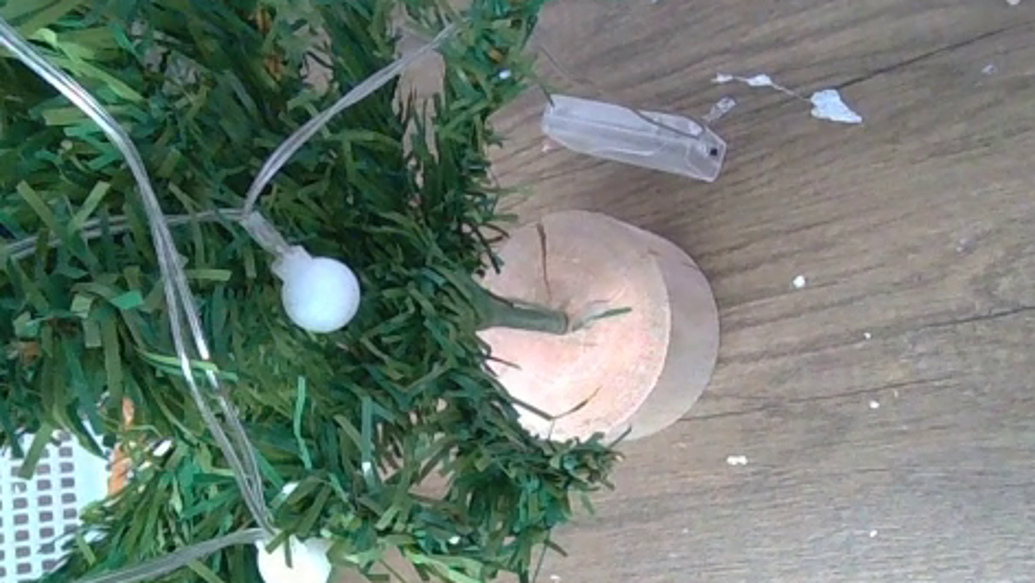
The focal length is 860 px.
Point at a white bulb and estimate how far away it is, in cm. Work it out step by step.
Pixel: (297, 579)
Endpoints: (259, 567), (330, 567)
Apparent size = 330 - 259 = 71 px
Actual size ≈ 1.4 cm
Depth = focal length × actual size / apparent size = 860 × 1.4 / 71 = 17.0 cm
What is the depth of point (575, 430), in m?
0.341
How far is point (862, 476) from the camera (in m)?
0.333
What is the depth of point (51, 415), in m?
0.123
